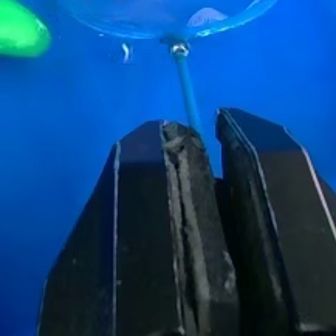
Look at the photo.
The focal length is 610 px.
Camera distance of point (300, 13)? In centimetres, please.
About 21 cm.

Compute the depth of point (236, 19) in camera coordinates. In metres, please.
About 0.20 m.

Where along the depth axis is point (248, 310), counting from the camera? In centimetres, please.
About 7 cm.

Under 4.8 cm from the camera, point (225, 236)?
No.

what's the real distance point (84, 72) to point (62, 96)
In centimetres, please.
About 1 cm.

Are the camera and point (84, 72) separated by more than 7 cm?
Yes.

